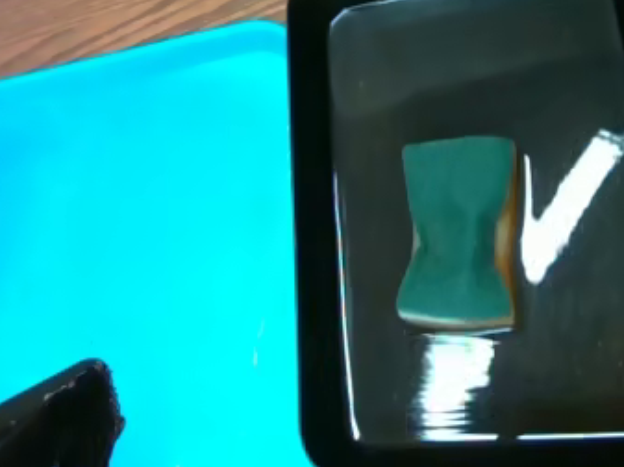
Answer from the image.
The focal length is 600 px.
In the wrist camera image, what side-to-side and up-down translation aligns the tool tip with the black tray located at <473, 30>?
4.0 cm to the right; 0.2 cm up
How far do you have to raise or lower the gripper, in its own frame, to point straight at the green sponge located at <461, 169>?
5.2 cm down
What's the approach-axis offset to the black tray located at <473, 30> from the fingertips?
about 27.9 cm
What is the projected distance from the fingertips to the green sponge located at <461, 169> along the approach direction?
about 20.3 cm
